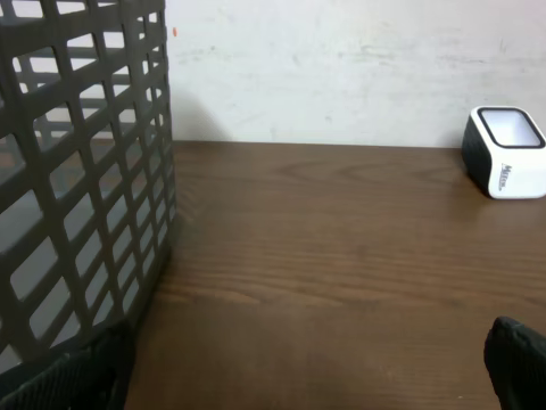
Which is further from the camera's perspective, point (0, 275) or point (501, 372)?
point (0, 275)

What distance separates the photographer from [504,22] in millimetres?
476

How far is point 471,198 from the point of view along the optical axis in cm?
45.9

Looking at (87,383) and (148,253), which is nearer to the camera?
(87,383)

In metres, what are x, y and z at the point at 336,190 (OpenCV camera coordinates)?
(0.084, -0.019, 0.483)

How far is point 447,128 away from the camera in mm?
564

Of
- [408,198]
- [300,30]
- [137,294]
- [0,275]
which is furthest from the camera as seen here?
[300,30]

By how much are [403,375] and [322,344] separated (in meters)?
0.064

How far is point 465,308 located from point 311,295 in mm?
137

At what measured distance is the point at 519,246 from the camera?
1.235ft

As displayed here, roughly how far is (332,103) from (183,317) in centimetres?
38.2

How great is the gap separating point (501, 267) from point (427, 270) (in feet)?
0.255

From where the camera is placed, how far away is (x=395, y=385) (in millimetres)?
254

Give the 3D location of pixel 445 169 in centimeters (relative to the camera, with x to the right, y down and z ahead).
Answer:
(25.7, -5.4, 52.9)

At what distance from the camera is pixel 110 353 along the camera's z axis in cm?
8.8

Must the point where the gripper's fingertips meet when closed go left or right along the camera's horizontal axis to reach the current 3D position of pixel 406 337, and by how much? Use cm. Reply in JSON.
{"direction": "right", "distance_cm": 9.9}

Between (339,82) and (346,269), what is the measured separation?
11.95 inches

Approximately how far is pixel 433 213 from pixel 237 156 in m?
0.299

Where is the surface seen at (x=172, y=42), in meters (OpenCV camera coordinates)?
(-0.137, -0.224, 0.524)

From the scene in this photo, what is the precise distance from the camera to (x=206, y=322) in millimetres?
311

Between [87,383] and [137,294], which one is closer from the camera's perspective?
[87,383]

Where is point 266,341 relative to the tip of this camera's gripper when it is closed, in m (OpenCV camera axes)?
(-0.013, 0.073, 0.197)

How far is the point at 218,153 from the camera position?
586 mm

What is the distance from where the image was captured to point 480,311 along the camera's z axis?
0.999 feet

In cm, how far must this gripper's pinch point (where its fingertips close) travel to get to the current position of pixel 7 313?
12.0

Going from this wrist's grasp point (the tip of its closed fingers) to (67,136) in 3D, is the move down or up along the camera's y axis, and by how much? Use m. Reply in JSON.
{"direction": "up", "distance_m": 0.065}

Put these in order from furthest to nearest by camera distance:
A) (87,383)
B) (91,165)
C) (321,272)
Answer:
(321,272)
(91,165)
(87,383)
